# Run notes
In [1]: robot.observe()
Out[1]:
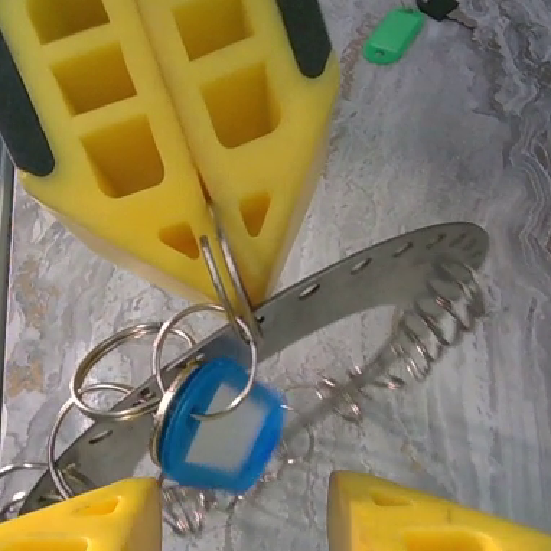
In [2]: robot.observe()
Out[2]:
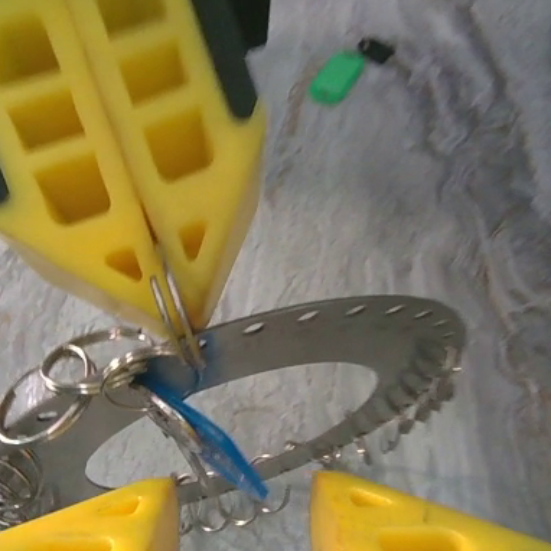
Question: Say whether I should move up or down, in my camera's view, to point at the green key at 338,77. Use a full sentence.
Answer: Pointing the TCP at the green key at 338,77 means moving it in the image up.

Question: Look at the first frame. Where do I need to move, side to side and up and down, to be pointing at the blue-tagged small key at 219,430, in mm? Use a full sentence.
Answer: Aiming the tool tip at the blue-tagged small key at 219,430 without moving forward requires 4 millimeters to the left and 3 millimeters up.

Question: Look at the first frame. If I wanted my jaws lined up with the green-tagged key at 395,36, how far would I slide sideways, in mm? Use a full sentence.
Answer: Laterally, the green-tagged key at 395,36 lies away from the gripper tips by 91 millimeters to the right.

